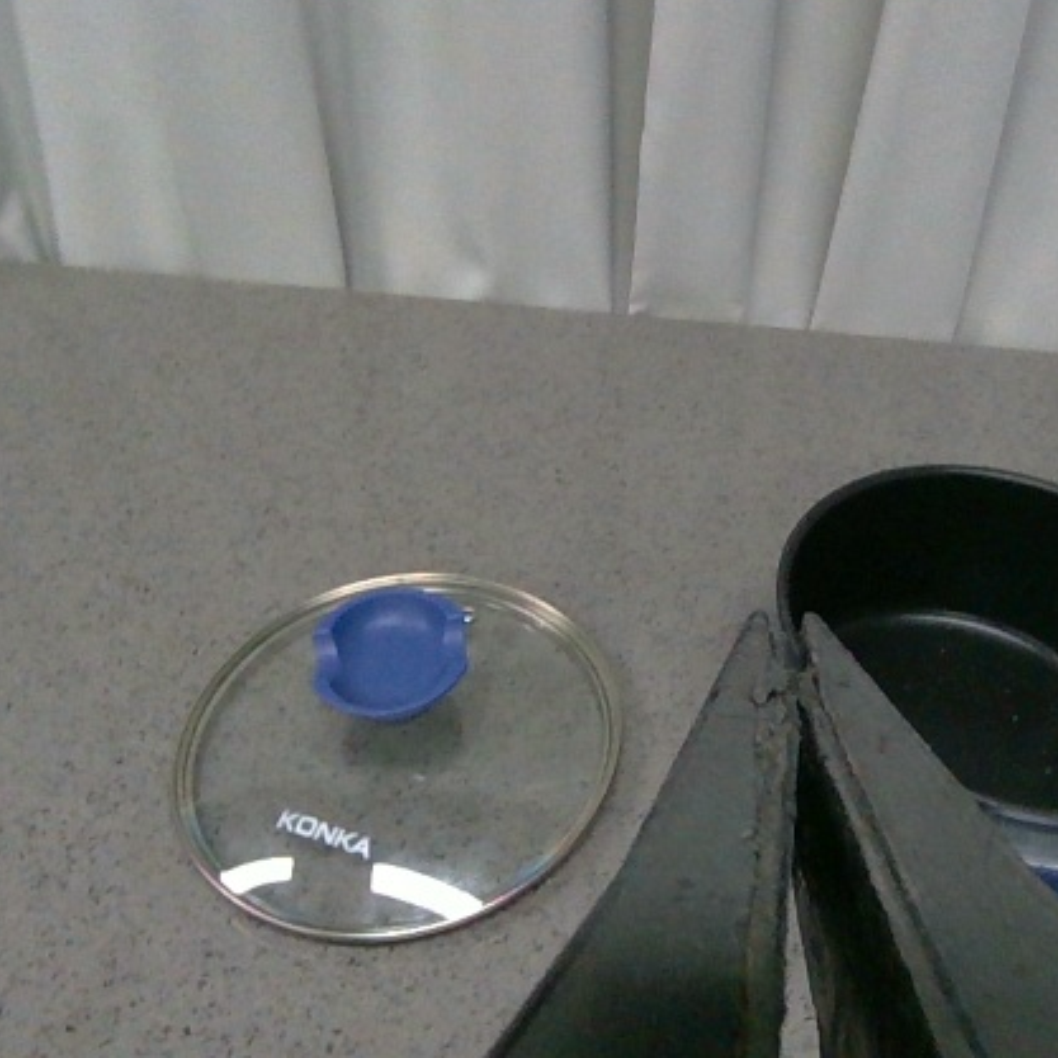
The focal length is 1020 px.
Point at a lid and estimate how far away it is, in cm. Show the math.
Pixel: (364, 803)
Endpoints: (181, 829), (612, 685)
Size in the image = √((612 − 181)² + (829 − 685)²) = 454 px
Physical size ≈ 16.5 cm
Depth = focal length × physical size ÷ size in the image = 1020 × 16.5 ÷ 454 = 37.1 cm
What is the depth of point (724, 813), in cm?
7.1
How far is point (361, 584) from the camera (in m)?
0.450
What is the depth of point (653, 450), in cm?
56.8
